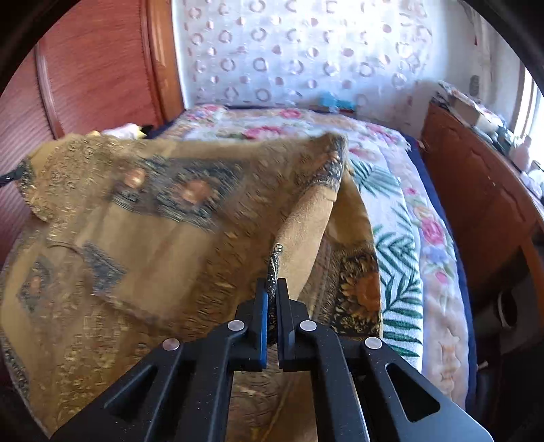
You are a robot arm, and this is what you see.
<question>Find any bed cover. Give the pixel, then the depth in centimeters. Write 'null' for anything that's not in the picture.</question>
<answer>column 398, row 272, 15.3 cm</answer>
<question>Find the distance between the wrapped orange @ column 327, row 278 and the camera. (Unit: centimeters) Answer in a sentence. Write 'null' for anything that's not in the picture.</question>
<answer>null</answer>
